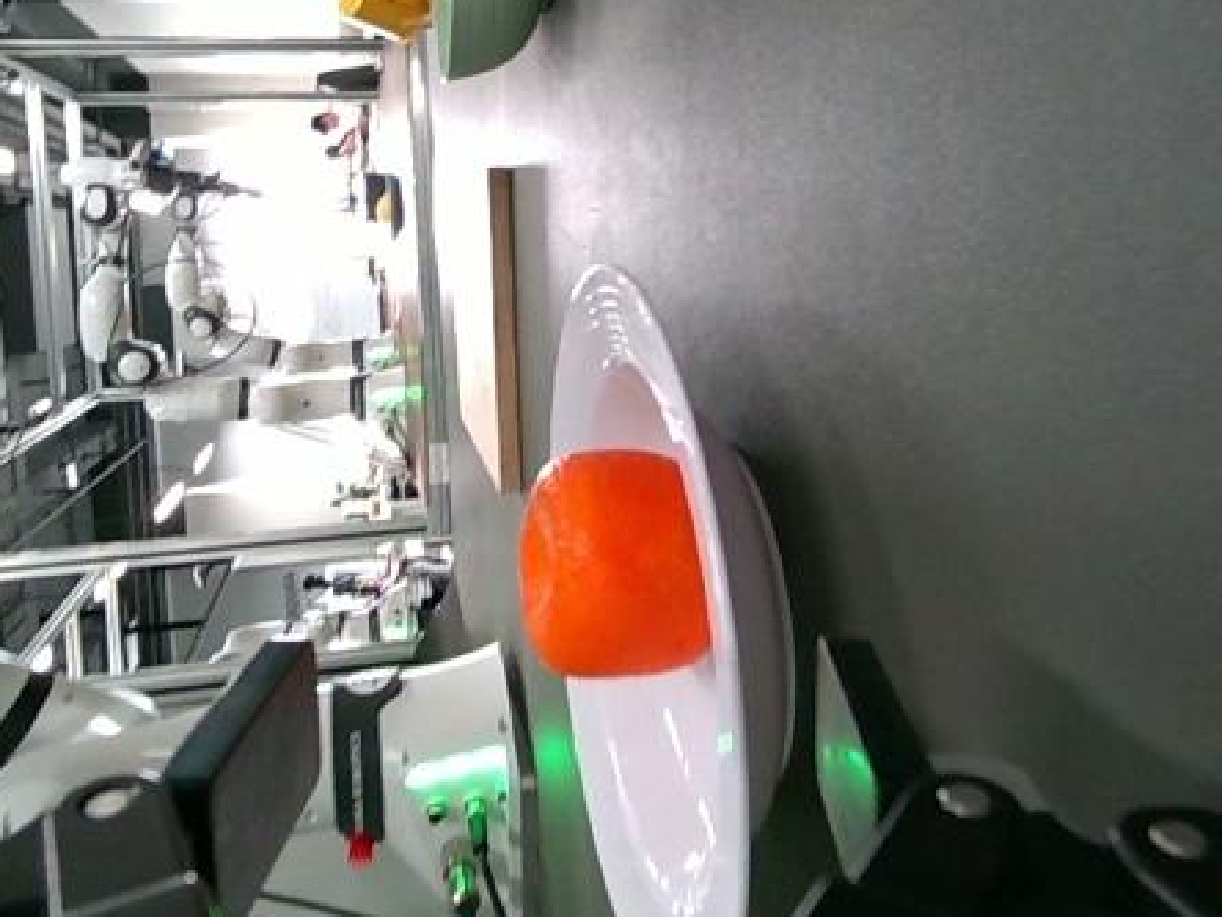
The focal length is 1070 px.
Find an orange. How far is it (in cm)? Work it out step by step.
Location: (615, 598)
Endpoints: (593, 453), (625, 674)
Span in the image = √((625 - 593)² + (674 - 453)²) = 223 px
Physical span ≈ 6.3 cm
Distance from the camera = focal length × physical span / span in the image = 1070 × 6.3 / 223 = 30.2 cm
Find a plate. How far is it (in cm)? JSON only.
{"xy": [681, 750], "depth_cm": 34.8}
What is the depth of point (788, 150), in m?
0.269
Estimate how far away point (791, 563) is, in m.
0.281
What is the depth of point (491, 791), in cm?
82.1
